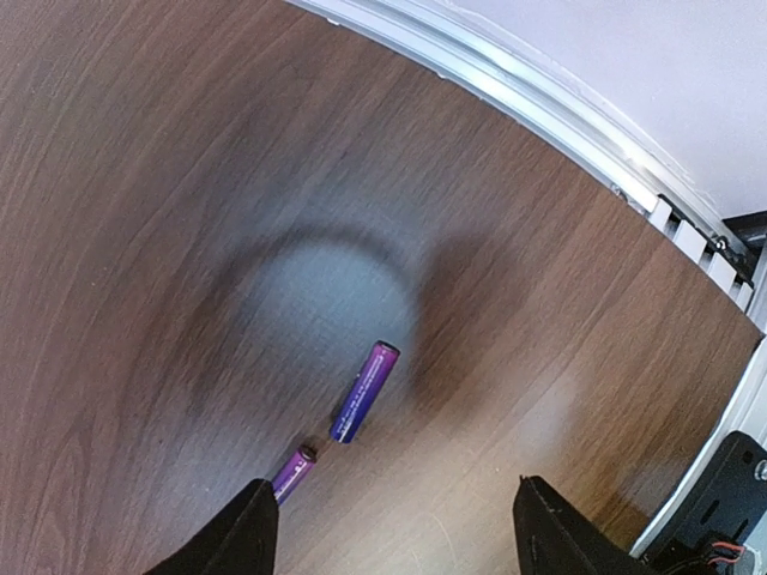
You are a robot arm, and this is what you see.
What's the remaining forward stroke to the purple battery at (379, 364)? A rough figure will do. About 7 cm.
